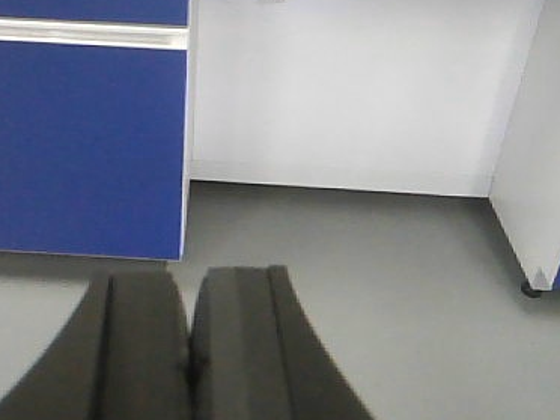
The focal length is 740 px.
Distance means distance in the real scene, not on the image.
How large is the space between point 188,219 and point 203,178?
0.412 ft

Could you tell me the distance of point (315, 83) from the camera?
1523 mm

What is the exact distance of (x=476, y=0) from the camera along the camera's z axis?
56.30 inches

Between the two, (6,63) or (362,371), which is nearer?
(6,63)

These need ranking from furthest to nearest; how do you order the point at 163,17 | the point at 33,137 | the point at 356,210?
the point at 356,210 > the point at 33,137 > the point at 163,17

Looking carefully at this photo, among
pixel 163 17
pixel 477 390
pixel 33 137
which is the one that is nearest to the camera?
pixel 163 17

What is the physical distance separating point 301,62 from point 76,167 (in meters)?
0.529

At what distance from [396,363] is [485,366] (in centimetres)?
14.9

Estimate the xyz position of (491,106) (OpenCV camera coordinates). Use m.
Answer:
(0.427, -0.214, 1.566)

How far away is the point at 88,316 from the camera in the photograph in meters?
0.098

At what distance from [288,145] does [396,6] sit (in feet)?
1.211

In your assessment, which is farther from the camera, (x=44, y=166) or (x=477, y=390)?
(x=477, y=390)

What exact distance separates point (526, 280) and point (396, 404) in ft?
1.371

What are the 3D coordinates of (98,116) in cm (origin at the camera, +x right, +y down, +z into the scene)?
(-29.1, -14.9, 116.1)

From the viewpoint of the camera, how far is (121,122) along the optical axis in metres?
1.169

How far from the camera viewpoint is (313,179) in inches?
65.50

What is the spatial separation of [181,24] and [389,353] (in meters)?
0.663

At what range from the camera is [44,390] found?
3.23 inches

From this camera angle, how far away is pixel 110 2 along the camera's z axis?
1049mm

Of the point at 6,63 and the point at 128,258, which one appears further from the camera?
the point at 128,258

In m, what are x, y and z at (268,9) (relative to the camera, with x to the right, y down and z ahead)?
(-0.020, -0.390, 1.424)

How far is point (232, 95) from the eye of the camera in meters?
1.533

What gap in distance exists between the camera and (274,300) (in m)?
0.105
